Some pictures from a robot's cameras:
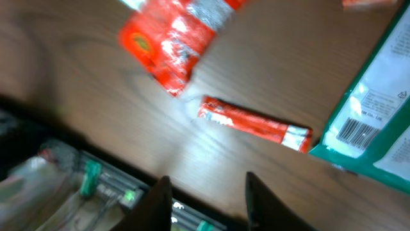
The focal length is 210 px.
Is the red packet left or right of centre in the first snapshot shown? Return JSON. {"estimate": "right"}
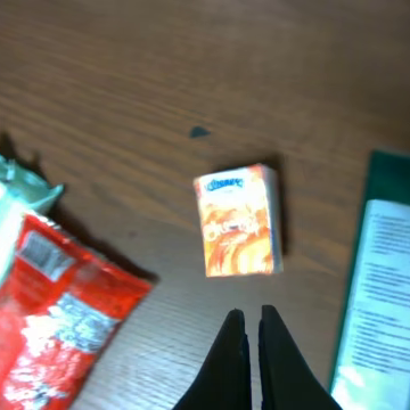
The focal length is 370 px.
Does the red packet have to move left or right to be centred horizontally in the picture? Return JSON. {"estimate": "right"}
